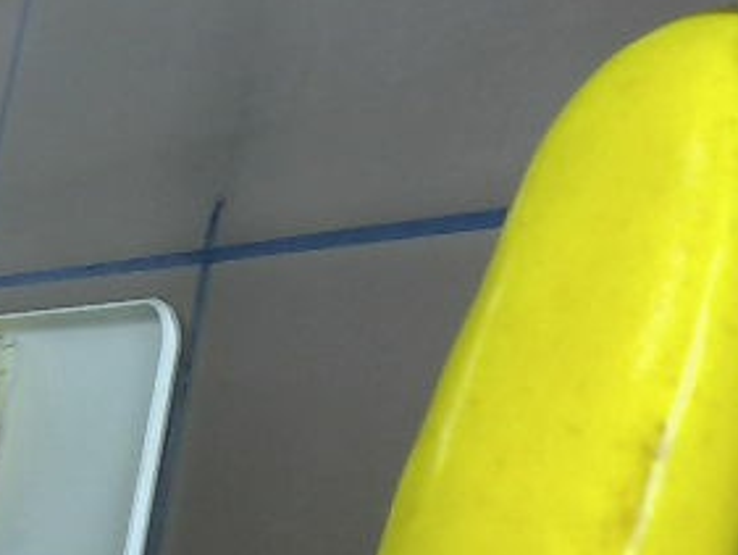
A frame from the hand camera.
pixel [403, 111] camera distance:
66.6 cm.
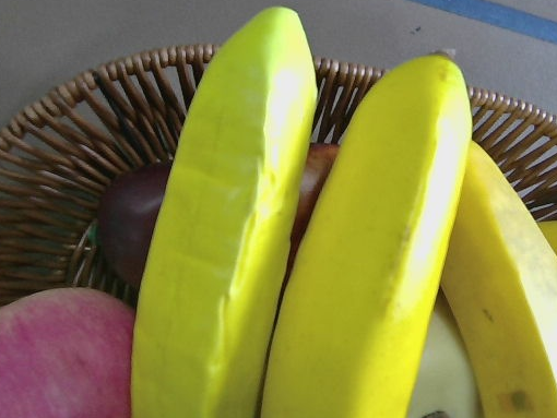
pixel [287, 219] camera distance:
13.8 cm.
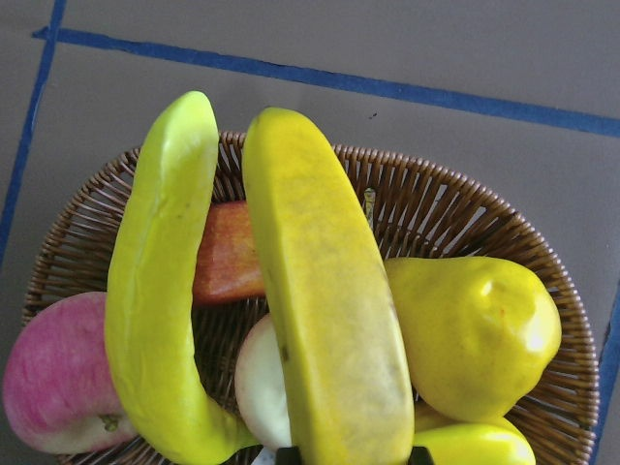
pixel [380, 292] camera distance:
14.0 cm.
